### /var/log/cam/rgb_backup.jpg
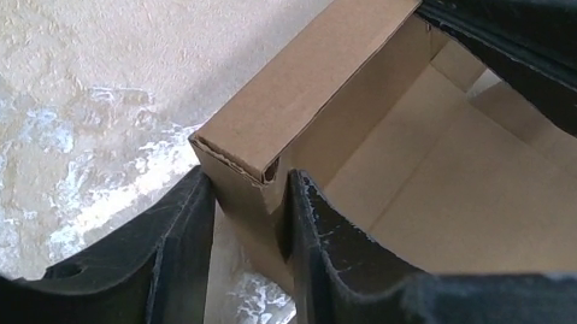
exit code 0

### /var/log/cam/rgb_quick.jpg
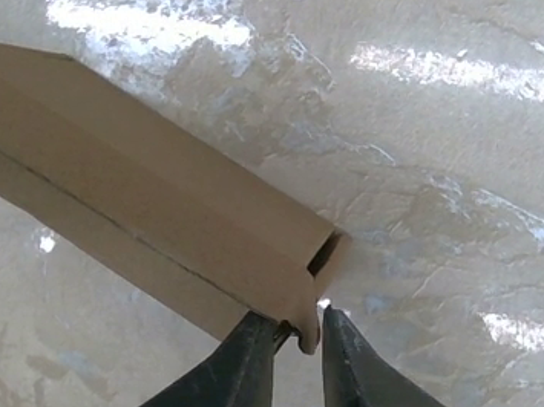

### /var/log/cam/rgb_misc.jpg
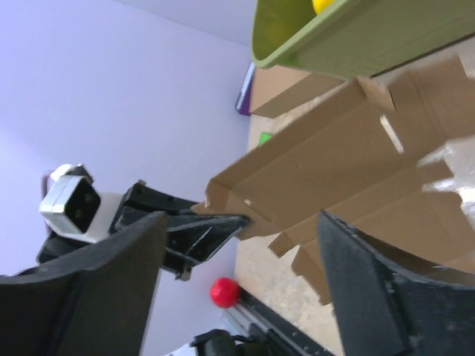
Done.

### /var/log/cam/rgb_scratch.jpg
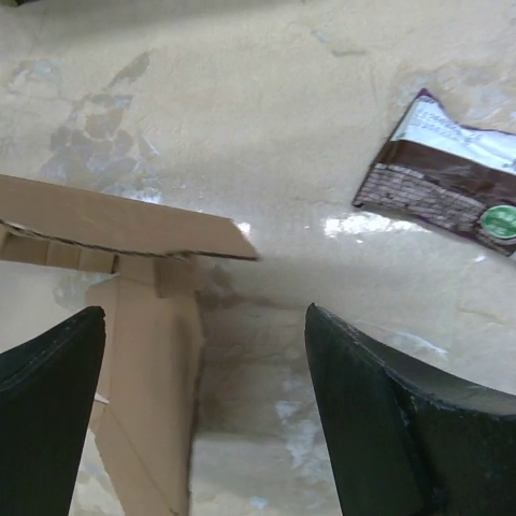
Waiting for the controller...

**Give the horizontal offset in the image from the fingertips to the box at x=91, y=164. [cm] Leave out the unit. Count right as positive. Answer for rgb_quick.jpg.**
-5.1

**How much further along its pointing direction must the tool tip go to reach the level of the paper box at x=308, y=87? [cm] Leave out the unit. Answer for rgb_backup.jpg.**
0.5

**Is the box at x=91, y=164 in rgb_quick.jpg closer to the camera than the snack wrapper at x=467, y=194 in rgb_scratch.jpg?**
yes

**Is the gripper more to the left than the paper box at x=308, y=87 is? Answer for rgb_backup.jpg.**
yes

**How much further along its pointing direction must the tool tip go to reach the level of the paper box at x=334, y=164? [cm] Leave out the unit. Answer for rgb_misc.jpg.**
5.9

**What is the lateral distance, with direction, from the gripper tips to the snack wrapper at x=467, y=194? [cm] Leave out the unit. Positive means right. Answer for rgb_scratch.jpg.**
11.2

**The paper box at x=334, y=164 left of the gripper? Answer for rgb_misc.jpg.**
no

